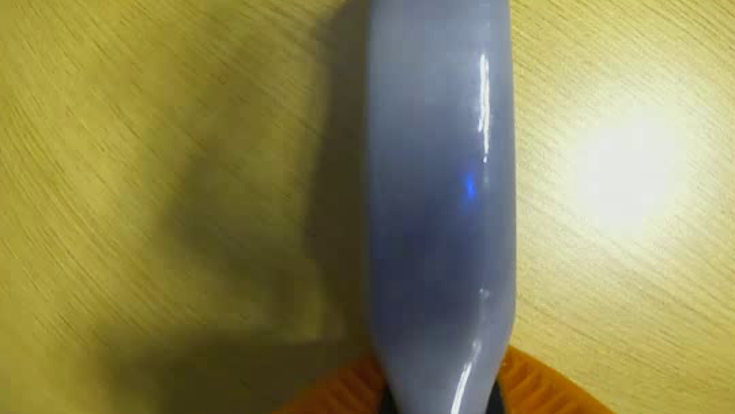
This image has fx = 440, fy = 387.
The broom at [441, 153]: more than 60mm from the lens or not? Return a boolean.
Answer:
true
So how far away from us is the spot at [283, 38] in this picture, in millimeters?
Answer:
~121mm
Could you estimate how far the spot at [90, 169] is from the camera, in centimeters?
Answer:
~13cm
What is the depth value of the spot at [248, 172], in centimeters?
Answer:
~12cm
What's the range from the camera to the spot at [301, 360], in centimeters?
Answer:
~13cm
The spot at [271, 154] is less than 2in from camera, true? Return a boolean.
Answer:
false
